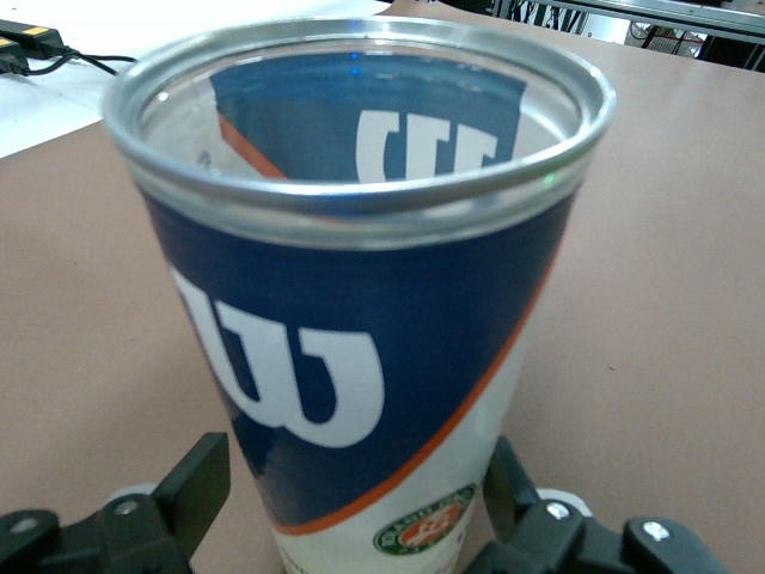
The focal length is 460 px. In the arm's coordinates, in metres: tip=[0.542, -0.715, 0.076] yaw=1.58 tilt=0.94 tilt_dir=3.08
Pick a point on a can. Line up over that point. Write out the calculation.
Can: at (314, 142)
Where the gripper would land: (351, 549)
Offset right in the image: about -0.018 m
Offset up in the image: about 0.052 m
Image right, in the arm's axes = (cos(yaw), sin(yaw)) = (cos(1.58), sin(1.58)) = (-0.009, 1.000)
Image up, in the arm's axes = (-sin(yaw), cos(yaw)) = (-1.000, -0.009)
Move = offset right * image right + offset up * image up = -0.018 * (-0.009, 1.000) + 0.052 * (-1.000, -0.009) = (-0.052, -0.018) m
Target = tip + move = (0.542, -0.715) + (-0.052, -0.018) = (0.490, -0.733) m
Length of the move = sqrt((-0.052)^2 + (-0.018)^2) = 0.055 m
Lined up before the move (within 0.02 m)? 0.055 >= 0.02, so no
